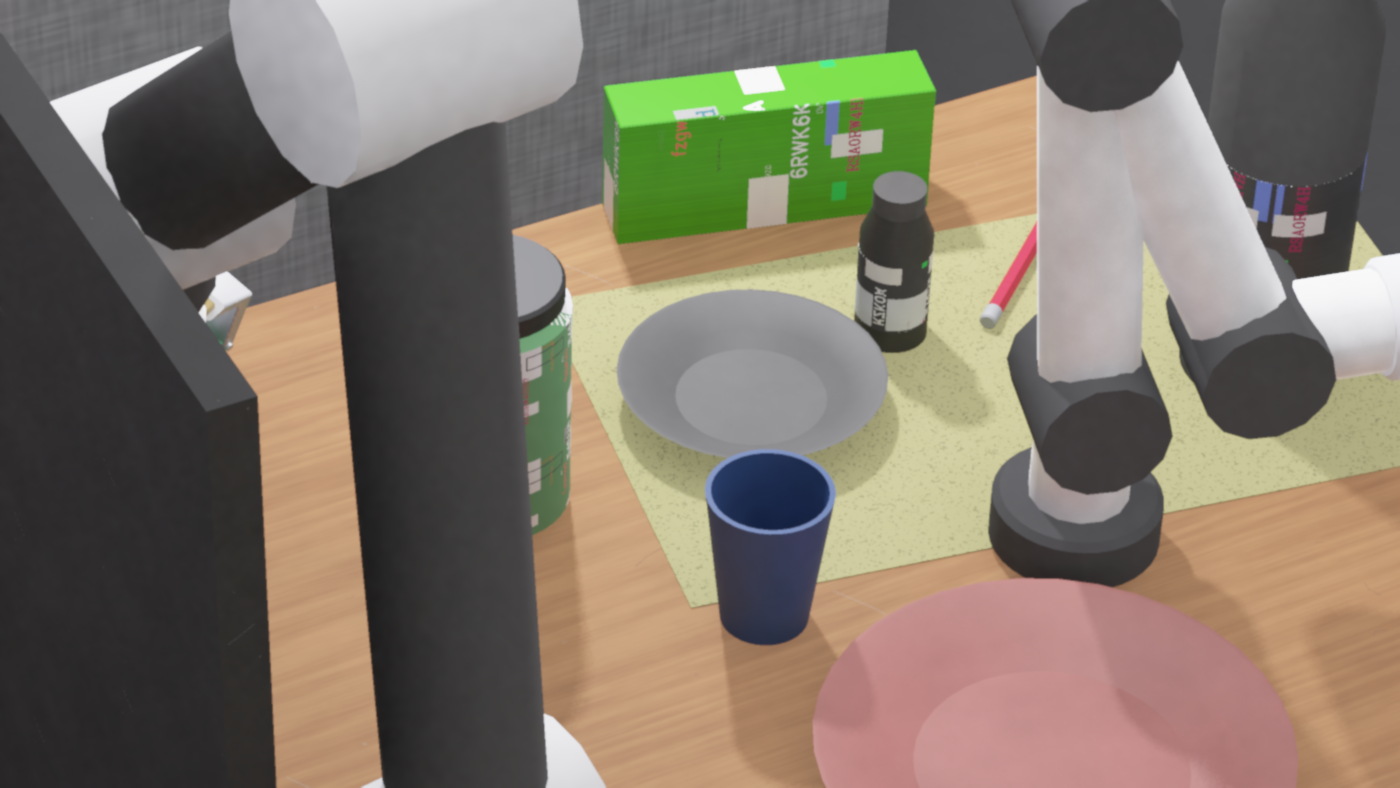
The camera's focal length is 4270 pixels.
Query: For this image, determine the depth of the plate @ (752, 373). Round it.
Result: 2.4 m
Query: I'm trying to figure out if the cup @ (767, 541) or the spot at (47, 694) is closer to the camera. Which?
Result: the spot at (47, 694)
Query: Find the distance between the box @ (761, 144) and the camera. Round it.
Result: 2.5 m
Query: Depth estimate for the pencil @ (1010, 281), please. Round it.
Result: 2.5 m
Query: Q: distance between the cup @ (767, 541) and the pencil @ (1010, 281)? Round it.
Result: 0.4 m
